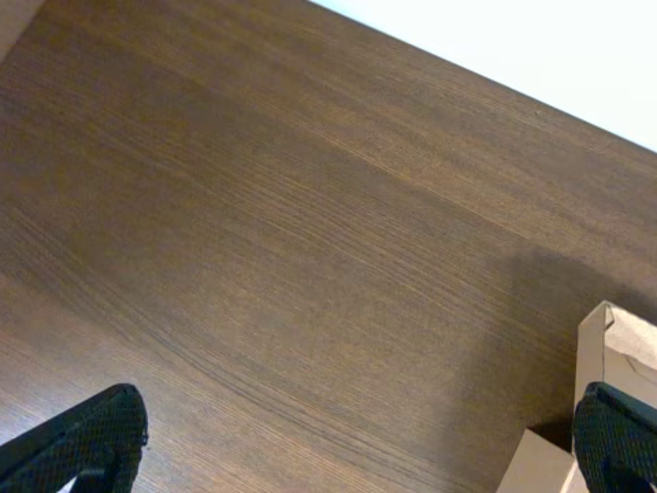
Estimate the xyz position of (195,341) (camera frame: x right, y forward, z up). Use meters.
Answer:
(-0.132, 0.455, -0.095)

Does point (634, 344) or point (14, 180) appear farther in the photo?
point (14, 180)

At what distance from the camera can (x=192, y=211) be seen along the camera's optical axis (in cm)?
48.3

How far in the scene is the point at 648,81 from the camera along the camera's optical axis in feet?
1.222

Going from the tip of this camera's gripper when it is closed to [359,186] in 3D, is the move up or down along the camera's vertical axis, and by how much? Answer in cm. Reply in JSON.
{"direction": "up", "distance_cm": 9.7}

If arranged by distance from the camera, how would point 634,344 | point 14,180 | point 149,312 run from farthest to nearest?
1. point 14,180
2. point 149,312
3. point 634,344

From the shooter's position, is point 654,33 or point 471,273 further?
point 471,273

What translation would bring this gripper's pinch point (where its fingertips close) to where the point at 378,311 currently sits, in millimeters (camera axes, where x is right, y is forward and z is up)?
(43, 348, -31)

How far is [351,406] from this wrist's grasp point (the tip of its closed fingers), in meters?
0.354

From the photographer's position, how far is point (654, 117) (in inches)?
15.92

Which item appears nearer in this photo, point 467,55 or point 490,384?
point 490,384

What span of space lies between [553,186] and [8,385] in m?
0.588

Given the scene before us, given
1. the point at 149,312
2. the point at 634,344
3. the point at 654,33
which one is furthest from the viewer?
the point at 149,312

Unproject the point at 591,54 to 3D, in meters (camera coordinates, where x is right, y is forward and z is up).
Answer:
(0.237, 0.378, 0.173)

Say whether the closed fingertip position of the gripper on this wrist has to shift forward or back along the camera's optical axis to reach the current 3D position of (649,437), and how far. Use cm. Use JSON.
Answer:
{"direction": "back", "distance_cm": 2.8}

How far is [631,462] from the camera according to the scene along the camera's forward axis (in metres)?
0.072

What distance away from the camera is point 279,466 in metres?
0.423

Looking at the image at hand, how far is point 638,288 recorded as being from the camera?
1.384 feet

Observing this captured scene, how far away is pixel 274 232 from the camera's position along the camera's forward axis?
0.470m

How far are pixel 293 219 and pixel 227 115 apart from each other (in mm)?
142

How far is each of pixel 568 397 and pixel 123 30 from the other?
62.7 cm

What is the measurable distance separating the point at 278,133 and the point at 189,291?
7.53 inches

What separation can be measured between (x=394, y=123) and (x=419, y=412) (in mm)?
300

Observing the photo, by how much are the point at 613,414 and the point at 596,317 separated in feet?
1.167

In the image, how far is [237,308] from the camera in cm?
45.7

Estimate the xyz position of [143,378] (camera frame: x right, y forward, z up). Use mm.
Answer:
(-181, 452, -130)

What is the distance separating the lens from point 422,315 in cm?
43.8
